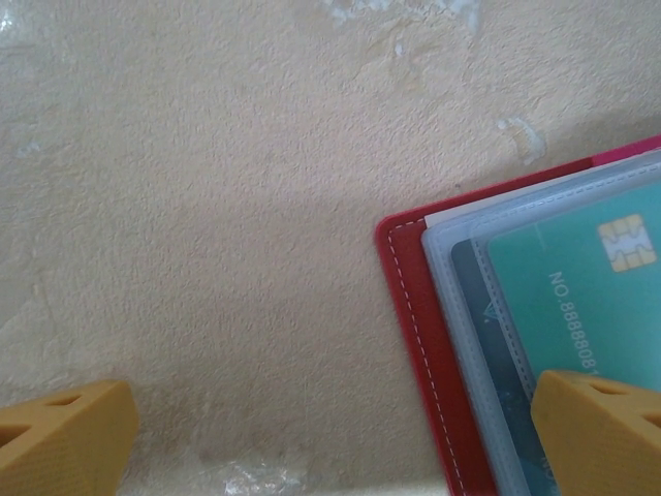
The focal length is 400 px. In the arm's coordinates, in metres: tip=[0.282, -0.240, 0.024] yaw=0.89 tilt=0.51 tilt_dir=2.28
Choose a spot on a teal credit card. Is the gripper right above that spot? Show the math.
Teal credit card: at (563, 300)
Where the gripper would land: (326, 381)
Gap right in the image ≈ 0.053 m
Gap up in the image ≈ 0.022 m
Image right, in the arm's axes = (cos(yaw), sin(yaw)) = (cos(0.89), sin(0.89)) = (0.629, 0.777)
Image up, in the arm's axes = (-sin(yaw), cos(yaw)) = (-0.777, 0.629)
Move = gap right * image right + gap up * image up = 0.053 * (0.629, 0.777) + 0.022 * (-0.777, 0.629) = (0.016, 0.055) m
Goal = tip + move = (0.282, -0.240) + (0.016, 0.055) = (0.298, -0.185) m
Length of the move = sqrt(0.016^2 + 0.055^2) = 0.057 m
Lined up (within 0.02 m)? 0.057 >= 0.02, so no
